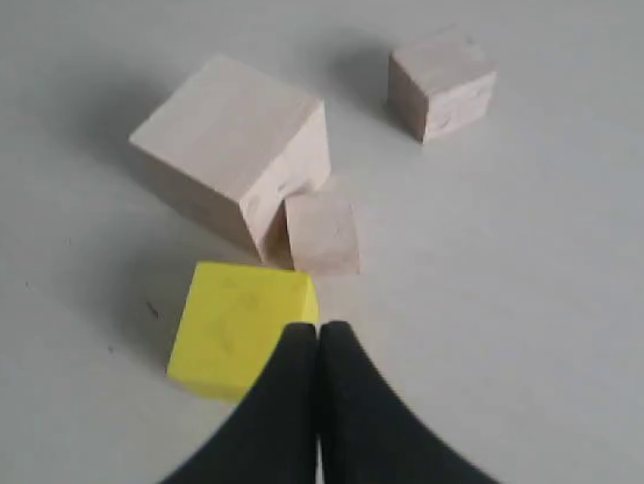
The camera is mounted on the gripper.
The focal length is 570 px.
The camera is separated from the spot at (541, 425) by 31 centimetres.
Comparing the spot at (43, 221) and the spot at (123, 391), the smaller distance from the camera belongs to the spot at (123, 391).
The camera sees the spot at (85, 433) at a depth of 32 centimetres.
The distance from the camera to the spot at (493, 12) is 45 centimetres.
